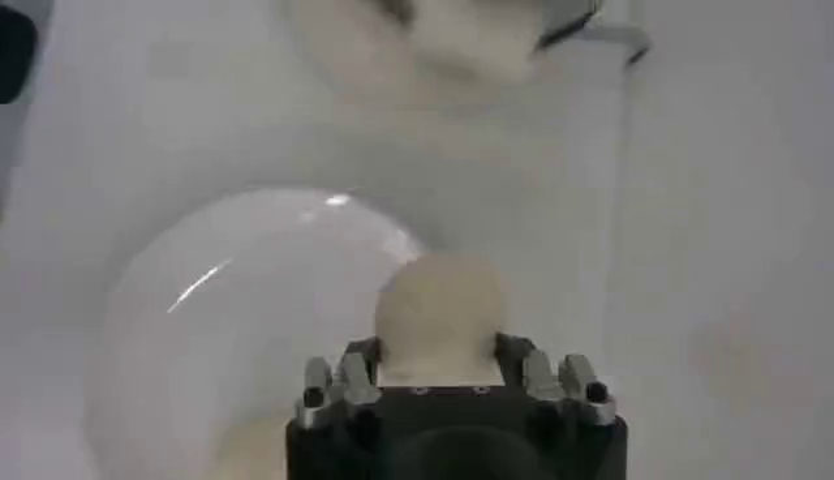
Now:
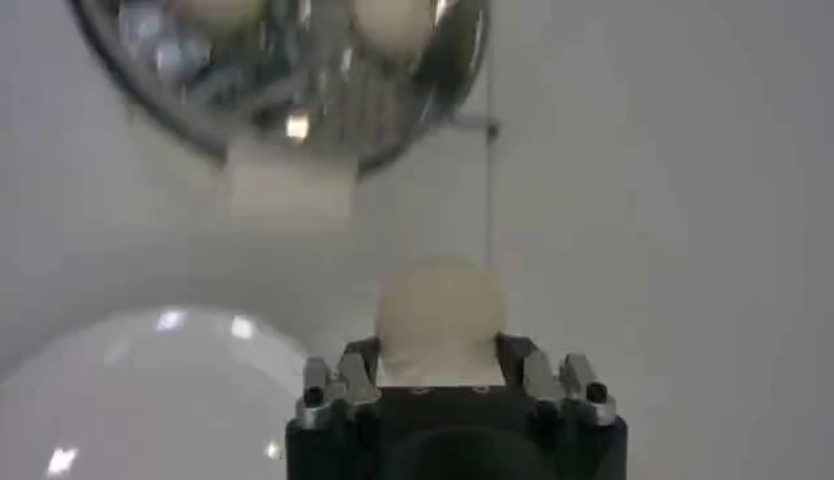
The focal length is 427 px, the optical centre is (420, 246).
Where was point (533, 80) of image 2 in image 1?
out of view
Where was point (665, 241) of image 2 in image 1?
out of view
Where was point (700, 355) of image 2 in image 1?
out of view
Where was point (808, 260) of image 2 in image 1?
out of view
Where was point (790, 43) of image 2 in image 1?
out of view
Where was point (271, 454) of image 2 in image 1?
hidden
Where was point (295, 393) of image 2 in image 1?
hidden
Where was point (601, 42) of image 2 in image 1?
out of view
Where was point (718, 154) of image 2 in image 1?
out of view
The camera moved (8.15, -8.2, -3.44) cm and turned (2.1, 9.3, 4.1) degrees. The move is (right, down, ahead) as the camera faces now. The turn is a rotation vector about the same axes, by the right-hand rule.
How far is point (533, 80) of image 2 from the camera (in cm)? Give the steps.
In image 1: out of view, so can't triangulate
Depth by eye ≈ 63.5 cm
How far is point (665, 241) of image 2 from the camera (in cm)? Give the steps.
In image 1: out of view, so can't triangulate
Depth by eye ≈ 70.7 cm
